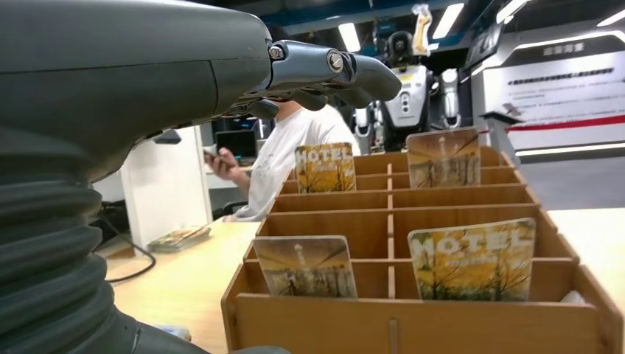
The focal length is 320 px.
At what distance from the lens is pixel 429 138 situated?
0.636 feet

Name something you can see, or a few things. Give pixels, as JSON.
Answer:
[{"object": "box", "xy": [413, 317]}]
